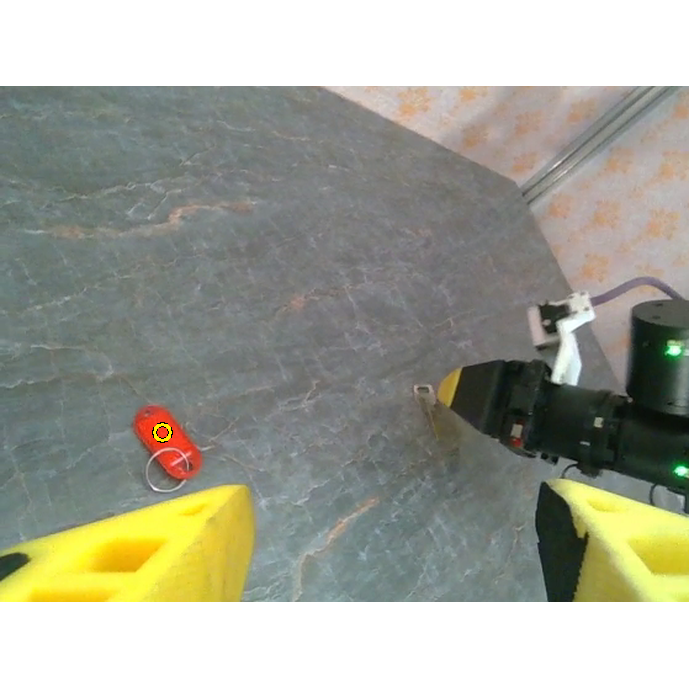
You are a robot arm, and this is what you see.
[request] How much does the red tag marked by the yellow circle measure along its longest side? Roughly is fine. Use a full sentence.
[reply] Based on the photo, the length of the red tag marked by the yellow circle is estimated at 5 centimeters.
